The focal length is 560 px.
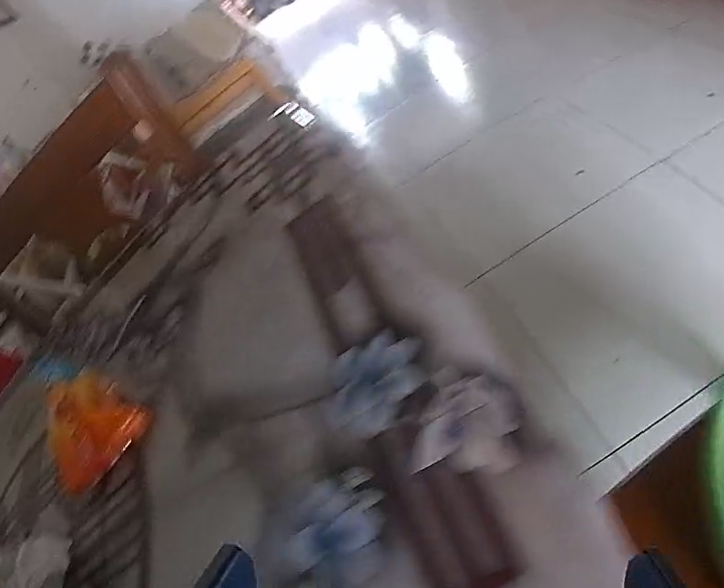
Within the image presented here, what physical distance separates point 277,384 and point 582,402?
840 millimetres

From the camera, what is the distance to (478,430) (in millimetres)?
254

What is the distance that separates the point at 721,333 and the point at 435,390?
93.8cm

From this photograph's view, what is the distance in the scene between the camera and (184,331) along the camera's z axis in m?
0.477

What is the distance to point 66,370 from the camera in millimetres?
453

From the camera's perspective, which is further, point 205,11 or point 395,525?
point 205,11

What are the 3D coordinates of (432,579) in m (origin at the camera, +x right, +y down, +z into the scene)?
(0.029, 0.123, 0.218)

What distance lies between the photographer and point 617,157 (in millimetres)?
1415

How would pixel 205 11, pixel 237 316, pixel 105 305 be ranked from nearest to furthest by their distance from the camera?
pixel 237 316 < pixel 105 305 < pixel 205 11

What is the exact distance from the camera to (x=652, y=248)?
116.5 cm

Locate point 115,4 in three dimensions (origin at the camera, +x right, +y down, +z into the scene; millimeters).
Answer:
(-1623, -1941, 3031)

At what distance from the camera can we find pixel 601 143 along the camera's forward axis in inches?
58.46

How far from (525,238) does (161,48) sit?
2.601 metres

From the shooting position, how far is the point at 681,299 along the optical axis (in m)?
1.041

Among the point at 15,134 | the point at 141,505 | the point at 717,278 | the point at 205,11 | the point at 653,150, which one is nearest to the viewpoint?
the point at 141,505

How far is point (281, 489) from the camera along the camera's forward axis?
30.1cm

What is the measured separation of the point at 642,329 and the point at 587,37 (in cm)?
144.1

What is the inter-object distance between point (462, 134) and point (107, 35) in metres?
2.613

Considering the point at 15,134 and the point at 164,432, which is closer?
the point at 164,432

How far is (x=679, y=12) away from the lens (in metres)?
1.754

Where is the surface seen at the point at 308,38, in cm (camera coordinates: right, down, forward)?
(-43.5, -188.0, 379.0)

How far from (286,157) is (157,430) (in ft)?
1.009

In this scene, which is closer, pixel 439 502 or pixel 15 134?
pixel 439 502
